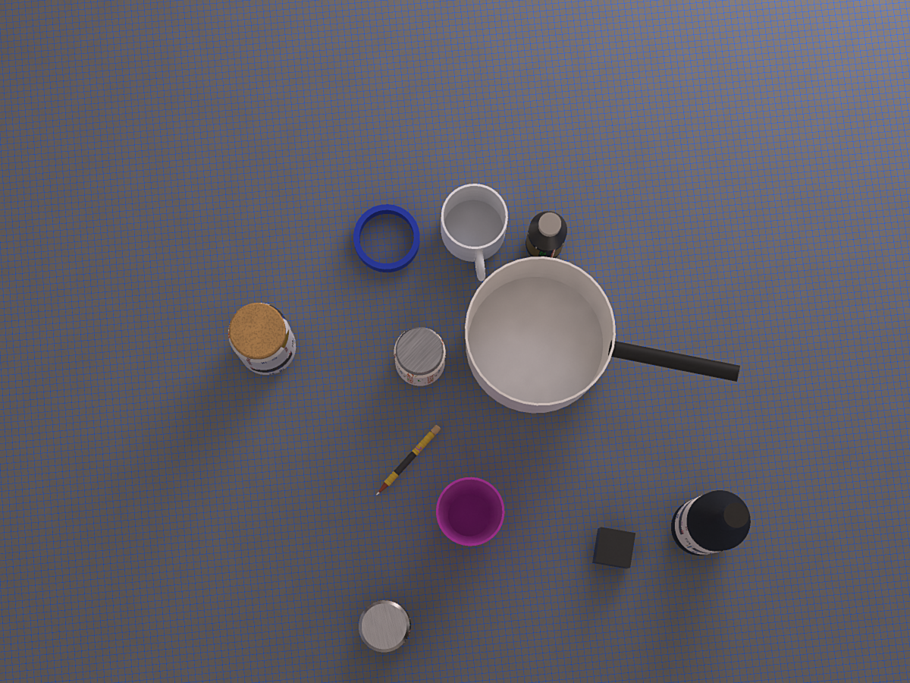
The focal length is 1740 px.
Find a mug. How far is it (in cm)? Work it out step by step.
Pixel: (474, 224)
Opposite edges: (456, 256), (490, 188)
Size in the image = √((490 − 456)² + (256 − 188)²) = 76 px
Actual size ≈ 10.5 cm
Depth = focal length × actual size ÷ size in the image = 1740 × 10.5 ÷ 76 = 240.4 cm
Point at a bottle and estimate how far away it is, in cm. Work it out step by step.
Pixel: (546, 234)
Opposite edges: (528, 230), (564, 239)
Size in the image = √((564 − 528)² + (239 − 230)²) = 37 px
Actual size ≈ 5.0 cm
Depth = focal length × actual size ÷ size in the image = 1740 × 5.0 ÷ 37 = 235.1 cm
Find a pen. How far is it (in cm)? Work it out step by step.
Pixel: (409, 457)
Opposite edges: (376, 494), (438, 426)
Size in the image = √((438 − 376)² + (494 − 426)²) = 92 px
Actual size ≈ 12.5 cm
Depth = focal length × actual size ÷ size in the image = 1740 × 12.5 ÷ 92 = 236.4 cm
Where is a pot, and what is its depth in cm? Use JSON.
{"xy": [553, 337], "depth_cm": 241.9}
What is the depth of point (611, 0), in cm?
249.9
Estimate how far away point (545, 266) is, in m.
2.366
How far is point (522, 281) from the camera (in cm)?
243.1
